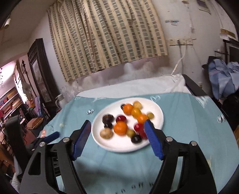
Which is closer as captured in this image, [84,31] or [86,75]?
[84,31]

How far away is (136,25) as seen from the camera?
72.7 centimetres

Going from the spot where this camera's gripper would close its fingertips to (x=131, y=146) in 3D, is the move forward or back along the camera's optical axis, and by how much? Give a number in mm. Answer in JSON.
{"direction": "forward", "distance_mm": 107}

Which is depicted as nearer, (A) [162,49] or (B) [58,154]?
(B) [58,154]

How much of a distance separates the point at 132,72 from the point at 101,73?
41.0 cm

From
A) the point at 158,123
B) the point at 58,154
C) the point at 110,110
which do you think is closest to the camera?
the point at 58,154

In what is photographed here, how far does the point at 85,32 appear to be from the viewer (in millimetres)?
812

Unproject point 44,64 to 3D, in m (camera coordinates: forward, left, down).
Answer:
(1.141, 1.298, -0.580)

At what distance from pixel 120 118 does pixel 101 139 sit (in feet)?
0.324

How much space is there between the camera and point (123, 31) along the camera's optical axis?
0.766 meters

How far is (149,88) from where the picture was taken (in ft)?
1.658

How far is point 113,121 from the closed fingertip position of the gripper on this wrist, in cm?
23.4

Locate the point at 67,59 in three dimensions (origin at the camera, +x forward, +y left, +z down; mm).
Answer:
(1051, 710, -533)

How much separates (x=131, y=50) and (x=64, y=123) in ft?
2.907

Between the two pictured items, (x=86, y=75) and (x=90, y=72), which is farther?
(x=86, y=75)

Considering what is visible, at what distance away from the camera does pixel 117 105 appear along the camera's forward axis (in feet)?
1.374

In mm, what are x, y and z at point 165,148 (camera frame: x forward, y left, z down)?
(64, -42, 45)

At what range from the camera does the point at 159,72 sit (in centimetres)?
100.5

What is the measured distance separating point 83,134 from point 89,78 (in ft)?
4.161

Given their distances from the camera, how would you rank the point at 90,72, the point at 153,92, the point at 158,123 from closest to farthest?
1. the point at 158,123
2. the point at 153,92
3. the point at 90,72

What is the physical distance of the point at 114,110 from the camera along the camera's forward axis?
0.411 m

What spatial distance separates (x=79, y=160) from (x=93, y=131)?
0.122 metres

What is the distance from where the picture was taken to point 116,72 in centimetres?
113.8

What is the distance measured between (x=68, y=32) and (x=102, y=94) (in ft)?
3.647

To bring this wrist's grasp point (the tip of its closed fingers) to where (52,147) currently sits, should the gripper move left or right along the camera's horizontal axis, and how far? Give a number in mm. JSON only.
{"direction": "left", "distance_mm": 65}

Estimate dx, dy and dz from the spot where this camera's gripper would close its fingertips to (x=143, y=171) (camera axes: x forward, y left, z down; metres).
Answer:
(0.034, -0.060, 0.142)

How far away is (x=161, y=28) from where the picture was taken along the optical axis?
638 millimetres
